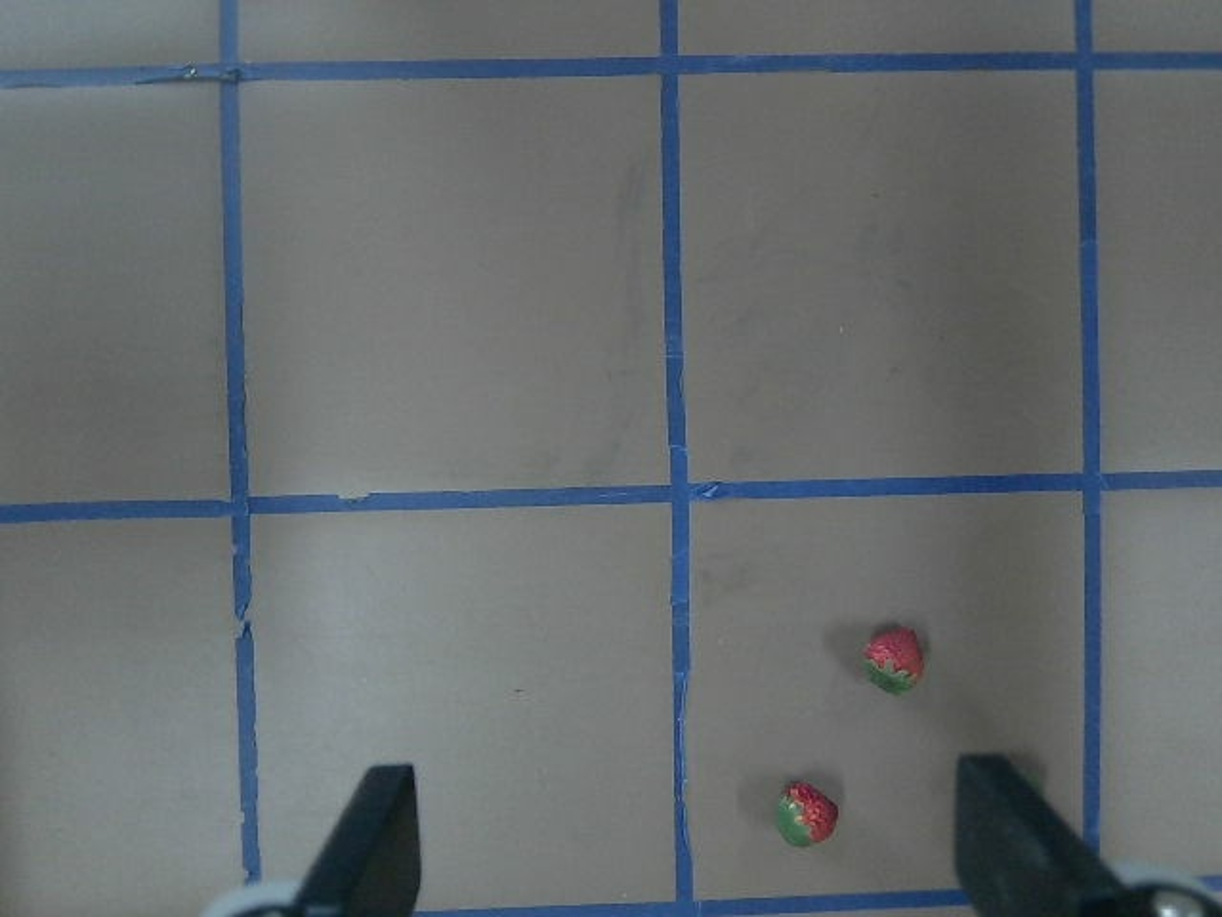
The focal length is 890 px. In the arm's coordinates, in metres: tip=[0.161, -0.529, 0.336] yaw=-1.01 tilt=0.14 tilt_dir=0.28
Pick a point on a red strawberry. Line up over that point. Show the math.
Red strawberry: pixel (892, 654)
Going straight down, the gripper lands at: (619, 582)
Error right in the image ≈ 0.147 m
Error up in the image ≈ -0.040 m
Image right, in the arm's axes = (cos(yaw), sin(yaw)) = (cos(-1.01), sin(-1.01)) = (0.532, -0.847)
Image up, in the arm's axes = (-sin(yaw), cos(yaw)) = (0.847, 0.532)
Move = error right × image right + error up × image up = 0.147 × (0.532, -0.847) + (-0.040) × (0.847, 0.532) = (0.044, -0.146) m
Target = tip + move = (0.161, -0.529) + (0.044, -0.146) = (0.205, -0.675) m
Distance to move = √(0.044² + (-0.146)²) = 0.152 m
Lined up already (within 0.02 m)? 0.152 ≥ 0.02, so no
